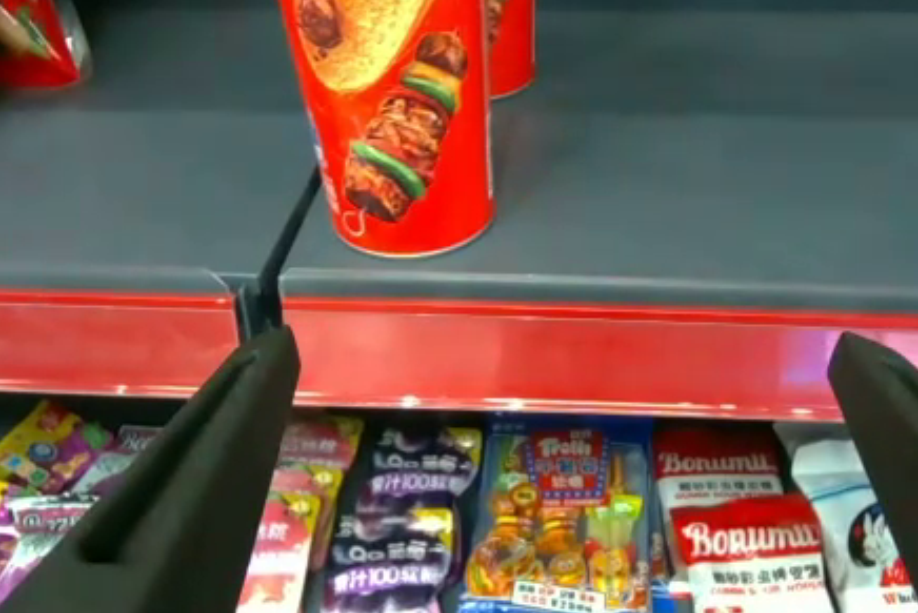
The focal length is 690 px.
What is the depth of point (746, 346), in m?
0.243
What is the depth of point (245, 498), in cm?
10.1
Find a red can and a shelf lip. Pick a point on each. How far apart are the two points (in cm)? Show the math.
Red can: at (506, 78), depth ≈ 34.9 cm
Shelf lip: at (468, 354), depth ≈ 24.7 cm
Offset in the image plane ≈ 14.5 cm
Depth offset = 34.9 - 24.7 = 10.2 cm
Total distance = √(offset in the image plane² + depth offset²) = √(14.5² + 10.2²) = 17.7 cm
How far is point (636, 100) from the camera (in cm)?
35.4
